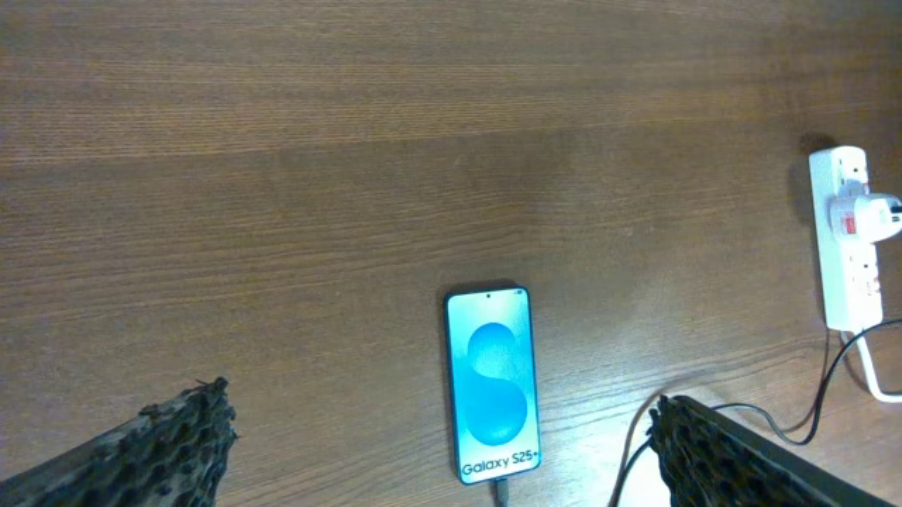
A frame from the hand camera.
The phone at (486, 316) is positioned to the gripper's right.
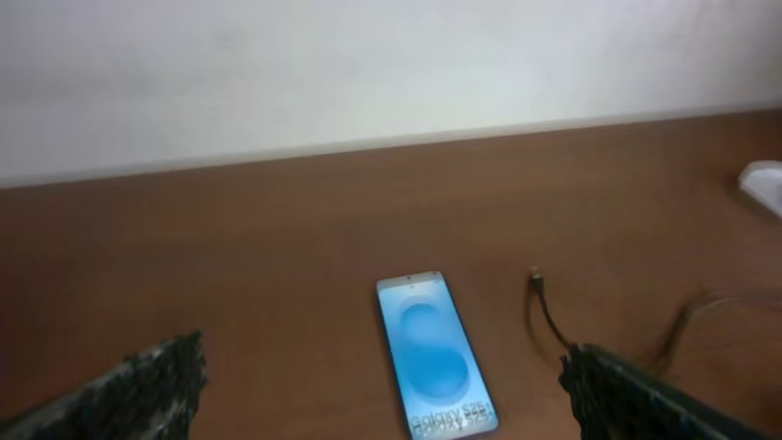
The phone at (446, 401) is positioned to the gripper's right.
